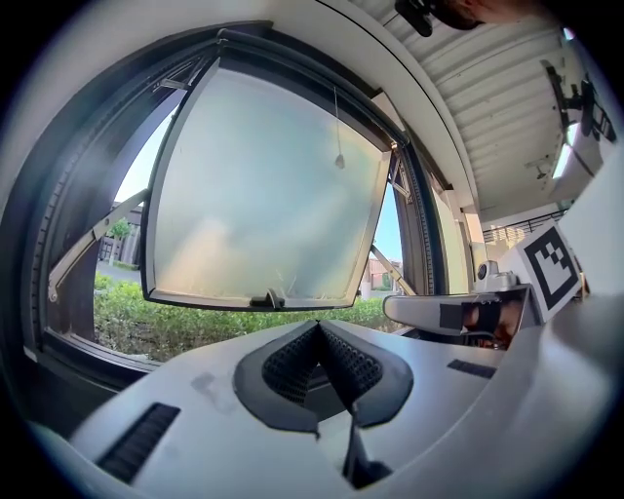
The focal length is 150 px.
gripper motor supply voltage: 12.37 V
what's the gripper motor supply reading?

The gripper motor supply reads 12.37 V.

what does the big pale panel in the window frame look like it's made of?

Frosted glass or plastic

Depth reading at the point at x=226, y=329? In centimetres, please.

91.7 cm

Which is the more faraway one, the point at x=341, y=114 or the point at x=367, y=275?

the point at x=367, y=275

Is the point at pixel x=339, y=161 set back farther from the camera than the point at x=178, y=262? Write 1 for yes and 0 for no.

1

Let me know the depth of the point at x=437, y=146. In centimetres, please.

110.7 cm

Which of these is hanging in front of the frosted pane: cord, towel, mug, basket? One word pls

Cord

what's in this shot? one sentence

A wrist or gripper camera looks past dark textured gripper fingers at an open frosted window with green bushes outside.

